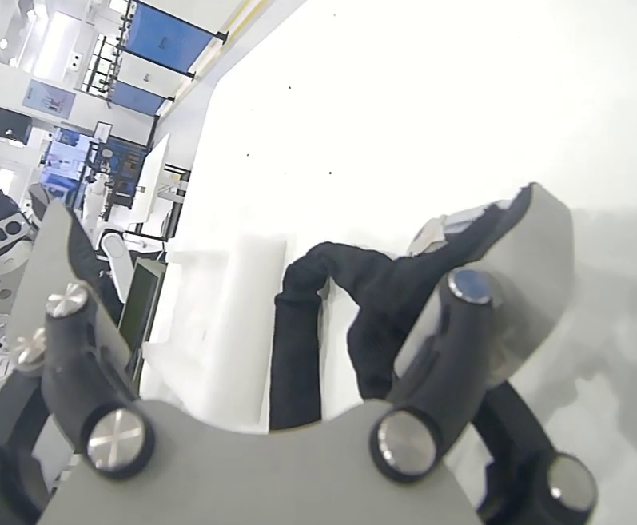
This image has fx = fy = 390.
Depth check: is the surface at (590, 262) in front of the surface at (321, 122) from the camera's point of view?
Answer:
yes
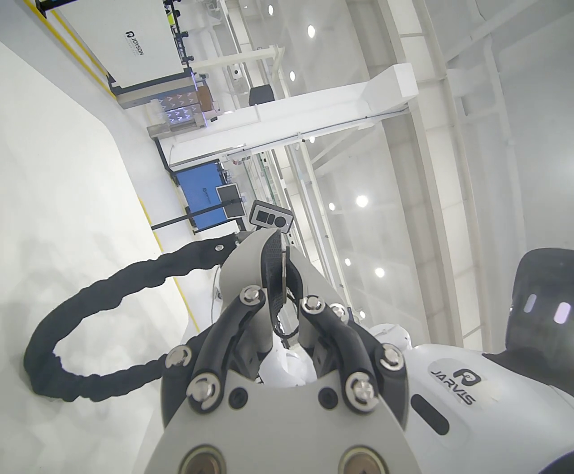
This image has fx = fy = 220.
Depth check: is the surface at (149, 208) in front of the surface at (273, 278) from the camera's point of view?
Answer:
no
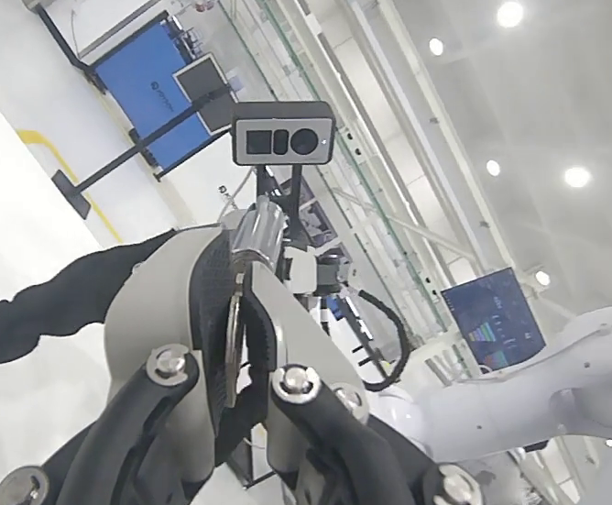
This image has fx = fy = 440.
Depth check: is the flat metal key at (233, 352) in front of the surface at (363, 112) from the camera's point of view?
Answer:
yes
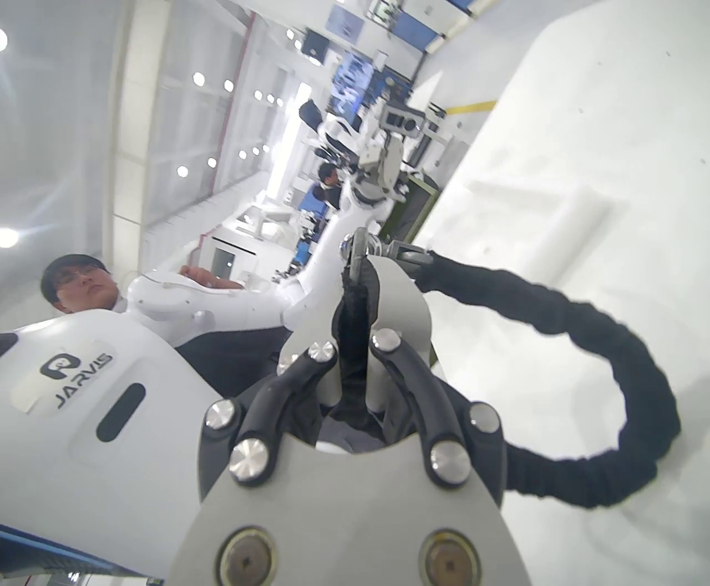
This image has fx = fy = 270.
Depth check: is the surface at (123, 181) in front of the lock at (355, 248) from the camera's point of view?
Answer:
no
